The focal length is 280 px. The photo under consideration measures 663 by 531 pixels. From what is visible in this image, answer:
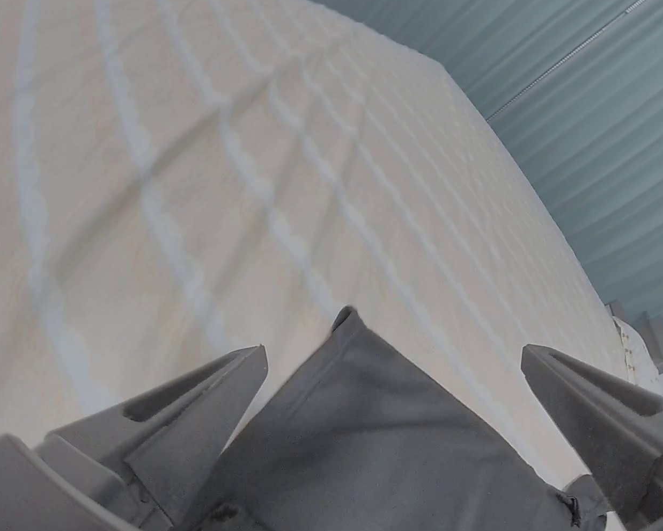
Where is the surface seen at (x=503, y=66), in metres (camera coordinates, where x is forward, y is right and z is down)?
(0.967, 0.821, -0.970)

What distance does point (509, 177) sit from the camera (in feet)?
2.323

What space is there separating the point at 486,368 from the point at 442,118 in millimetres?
549

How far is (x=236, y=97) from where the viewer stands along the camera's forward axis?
0.753 feet

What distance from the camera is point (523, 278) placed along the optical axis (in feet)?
1.421

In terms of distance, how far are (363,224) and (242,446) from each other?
201 millimetres

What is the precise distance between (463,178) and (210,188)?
442mm

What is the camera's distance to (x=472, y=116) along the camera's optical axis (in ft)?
2.540

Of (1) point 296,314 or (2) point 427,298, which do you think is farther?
(2) point 427,298

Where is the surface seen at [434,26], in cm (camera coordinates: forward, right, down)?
(107.8, 50.4, -127.9)

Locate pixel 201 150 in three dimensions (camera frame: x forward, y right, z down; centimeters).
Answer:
(19.6, -10.2, -8.3)

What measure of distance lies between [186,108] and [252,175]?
83mm

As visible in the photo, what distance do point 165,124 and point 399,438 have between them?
0.285 meters

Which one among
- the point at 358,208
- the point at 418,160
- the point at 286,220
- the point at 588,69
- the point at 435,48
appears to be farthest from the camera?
the point at 435,48

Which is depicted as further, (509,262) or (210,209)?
(509,262)

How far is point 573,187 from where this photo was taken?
1.020 metres

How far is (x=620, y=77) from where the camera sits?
24.82 inches

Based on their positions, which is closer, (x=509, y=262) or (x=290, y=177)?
(x=290, y=177)

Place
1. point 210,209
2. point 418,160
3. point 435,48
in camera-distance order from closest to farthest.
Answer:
1. point 210,209
2. point 418,160
3. point 435,48

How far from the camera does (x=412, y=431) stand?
0.189 m

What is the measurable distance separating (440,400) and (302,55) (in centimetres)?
44.3

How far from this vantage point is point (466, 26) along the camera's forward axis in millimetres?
974

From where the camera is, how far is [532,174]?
1.128 metres
